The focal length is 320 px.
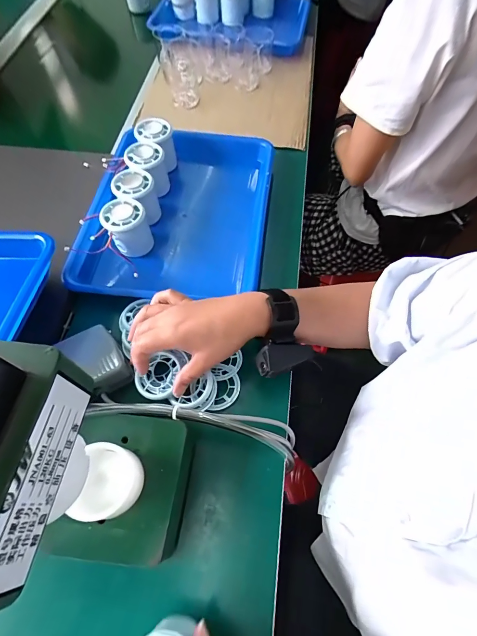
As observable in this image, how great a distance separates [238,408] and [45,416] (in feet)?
0.88

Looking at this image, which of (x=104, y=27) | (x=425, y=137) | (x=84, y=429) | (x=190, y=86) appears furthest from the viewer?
(x=104, y=27)

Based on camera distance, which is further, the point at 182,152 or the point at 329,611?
the point at 182,152

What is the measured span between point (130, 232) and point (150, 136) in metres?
0.18

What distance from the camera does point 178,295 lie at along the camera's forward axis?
0.37 metres

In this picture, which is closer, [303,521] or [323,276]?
[303,521]

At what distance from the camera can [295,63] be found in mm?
736

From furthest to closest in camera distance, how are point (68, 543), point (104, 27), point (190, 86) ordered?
1. point (104, 27)
2. point (190, 86)
3. point (68, 543)

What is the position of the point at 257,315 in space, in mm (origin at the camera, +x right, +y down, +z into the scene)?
(22, 0, 338)

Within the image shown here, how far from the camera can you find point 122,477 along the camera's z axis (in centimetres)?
27.8

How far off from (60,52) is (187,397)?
6.206ft

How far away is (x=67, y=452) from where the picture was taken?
141mm

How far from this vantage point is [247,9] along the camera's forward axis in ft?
2.75

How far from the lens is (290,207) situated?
596 millimetres

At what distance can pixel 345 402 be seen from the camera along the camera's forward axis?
1.750 feet

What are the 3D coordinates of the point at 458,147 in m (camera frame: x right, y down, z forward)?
(0.373, -0.281, 0.546)

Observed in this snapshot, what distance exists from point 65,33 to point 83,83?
0.19m

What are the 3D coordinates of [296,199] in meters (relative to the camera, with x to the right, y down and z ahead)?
(0.107, -0.205, 0.592)

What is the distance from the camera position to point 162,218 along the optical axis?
522 millimetres

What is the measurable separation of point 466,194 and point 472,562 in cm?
73.0

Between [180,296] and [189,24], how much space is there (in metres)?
0.77

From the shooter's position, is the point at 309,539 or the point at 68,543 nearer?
the point at 68,543

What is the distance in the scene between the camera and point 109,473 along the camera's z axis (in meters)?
0.28
